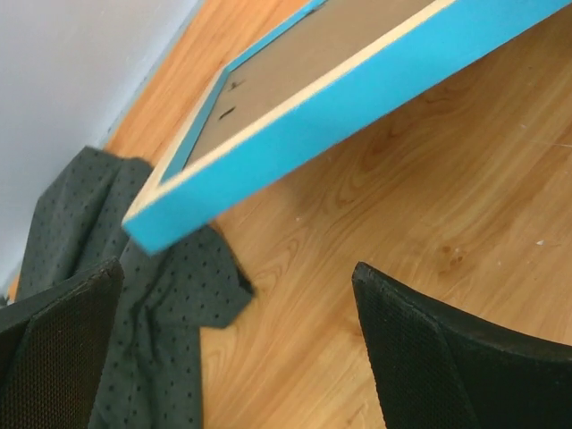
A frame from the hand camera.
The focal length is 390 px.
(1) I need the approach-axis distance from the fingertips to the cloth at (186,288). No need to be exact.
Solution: roughly 12 centimeters
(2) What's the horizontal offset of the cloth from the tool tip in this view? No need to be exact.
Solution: left by 5 centimeters
